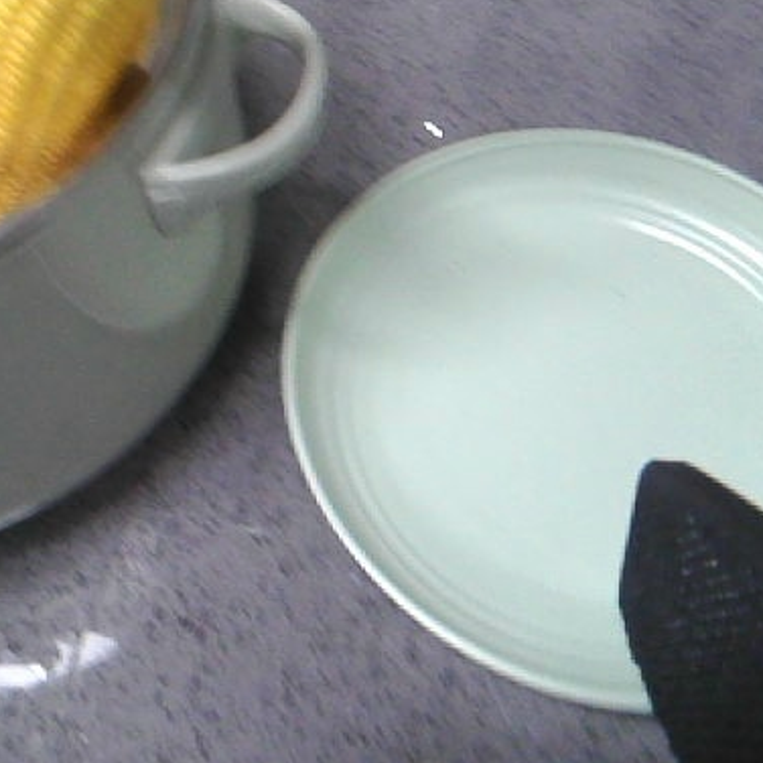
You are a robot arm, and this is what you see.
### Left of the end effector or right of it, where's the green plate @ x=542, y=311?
Right

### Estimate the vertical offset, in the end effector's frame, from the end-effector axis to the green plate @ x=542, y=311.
Down: 0.069m

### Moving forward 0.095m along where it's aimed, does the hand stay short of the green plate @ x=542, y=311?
Yes

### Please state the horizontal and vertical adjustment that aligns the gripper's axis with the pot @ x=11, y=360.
Left: 0.068m and down: 0.038m

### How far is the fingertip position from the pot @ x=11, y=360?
Around 0.149m

